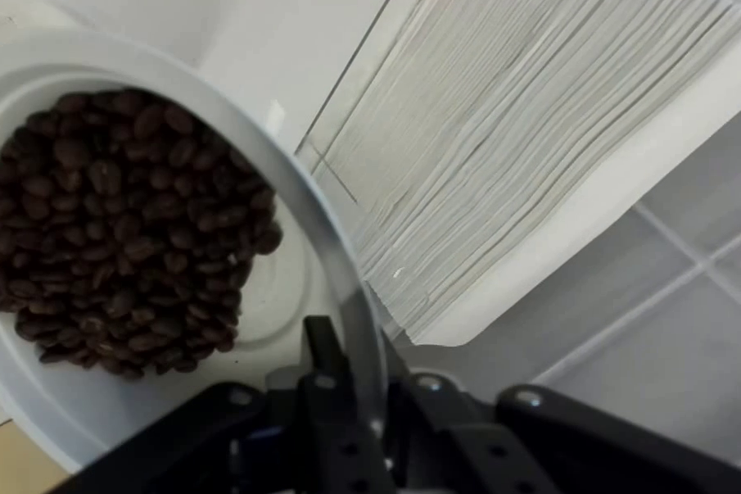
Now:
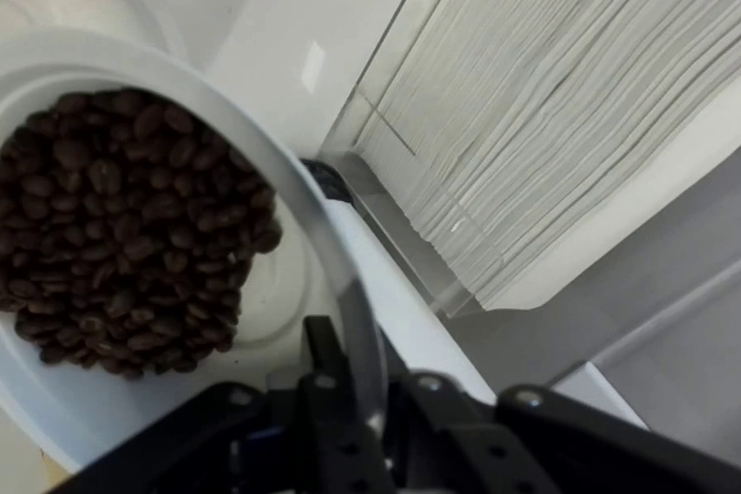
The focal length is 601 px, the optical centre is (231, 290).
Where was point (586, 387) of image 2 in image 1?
hidden
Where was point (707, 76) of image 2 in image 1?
[594, 147]
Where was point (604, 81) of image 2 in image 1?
[514, 146]
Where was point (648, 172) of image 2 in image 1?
[550, 226]
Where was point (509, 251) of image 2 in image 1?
[435, 291]
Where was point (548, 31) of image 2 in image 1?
[468, 100]
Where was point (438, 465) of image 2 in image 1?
on the gripper
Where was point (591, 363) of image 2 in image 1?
hidden
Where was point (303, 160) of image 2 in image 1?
hidden
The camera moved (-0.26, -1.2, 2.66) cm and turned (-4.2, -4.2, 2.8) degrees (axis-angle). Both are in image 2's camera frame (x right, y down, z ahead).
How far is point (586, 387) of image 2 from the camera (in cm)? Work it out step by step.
Same point in image 1: hidden, so can't triangulate
Estimated depth ≈ 42.7 cm
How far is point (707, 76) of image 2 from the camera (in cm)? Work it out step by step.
Same point in image 1: (594, 147)
Lens distortion: small
Without the rotation = (594, 147) rotated by (4.2, 4.2, -2.8) degrees = (657, 71)
Disparity in x = 657 - 707 = -50 px
Pixels from centre = 657 - 231 = 426 px
Depth = (focal length × move right - pixels from centre × move ahead) / disparity = (601 × (-0.26) - 426 × 2.66) / (-50) = (-156.26 - 1133.16) / (-50) = -1289.42 / (-50) = 25.8 cm
